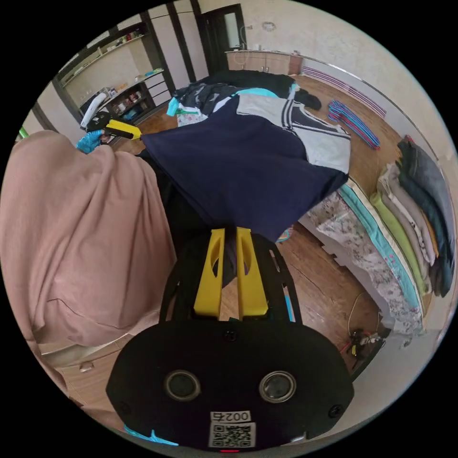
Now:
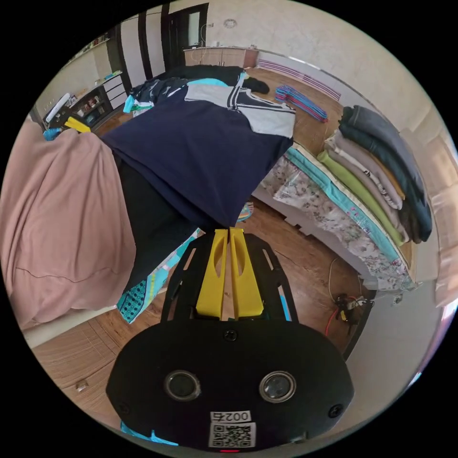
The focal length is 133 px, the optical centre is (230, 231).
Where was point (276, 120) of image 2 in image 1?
[333, 148]
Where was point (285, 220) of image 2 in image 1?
[322, 247]
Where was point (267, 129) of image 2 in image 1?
[324, 159]
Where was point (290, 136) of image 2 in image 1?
[347, 171]
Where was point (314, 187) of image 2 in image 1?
[360, 229]
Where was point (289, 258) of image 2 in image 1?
[318, 287]
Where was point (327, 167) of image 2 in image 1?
[378, 212]
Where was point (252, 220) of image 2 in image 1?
[289, 242]
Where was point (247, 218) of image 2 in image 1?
[285, 240]
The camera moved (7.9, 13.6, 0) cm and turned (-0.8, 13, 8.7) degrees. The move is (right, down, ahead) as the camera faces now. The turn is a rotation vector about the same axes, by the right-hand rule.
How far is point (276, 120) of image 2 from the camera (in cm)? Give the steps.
In image 1: (333, 148)
Lens distortion: too large to triangulate
Depth by eye ~ 60.0 cm
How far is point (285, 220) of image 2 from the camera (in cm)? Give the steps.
In image 1: (322, 247)
Lens distortion: too large to triangulate
Depth by eye ~ 130.1 cm
